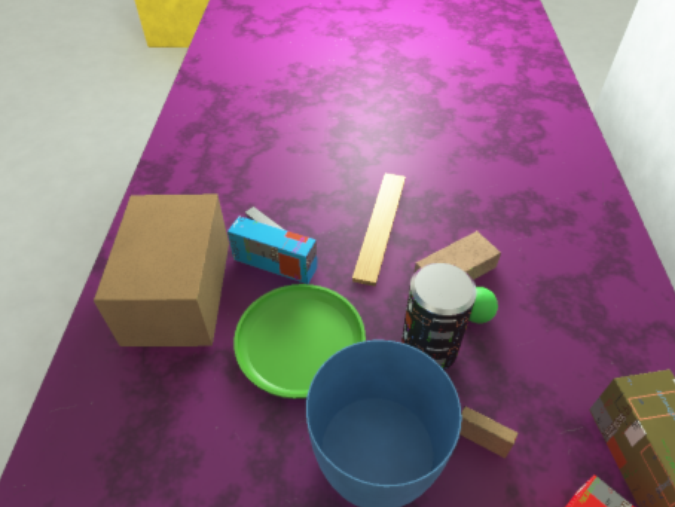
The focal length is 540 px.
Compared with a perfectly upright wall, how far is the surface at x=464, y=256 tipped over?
90 deg.
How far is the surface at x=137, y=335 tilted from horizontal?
90 deg.
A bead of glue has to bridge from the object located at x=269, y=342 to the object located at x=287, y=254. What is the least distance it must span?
0.011 m.
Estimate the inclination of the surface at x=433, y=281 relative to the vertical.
90 deg.
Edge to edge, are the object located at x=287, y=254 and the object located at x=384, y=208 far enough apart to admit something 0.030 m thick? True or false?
True.
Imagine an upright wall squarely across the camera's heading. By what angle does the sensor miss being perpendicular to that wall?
41 deg.
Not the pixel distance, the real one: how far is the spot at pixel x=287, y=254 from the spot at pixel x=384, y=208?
0.181 m.
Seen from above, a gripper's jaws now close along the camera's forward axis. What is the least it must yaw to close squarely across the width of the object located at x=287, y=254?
23 deg.
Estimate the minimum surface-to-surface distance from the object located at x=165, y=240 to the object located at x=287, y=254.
0.010 m.
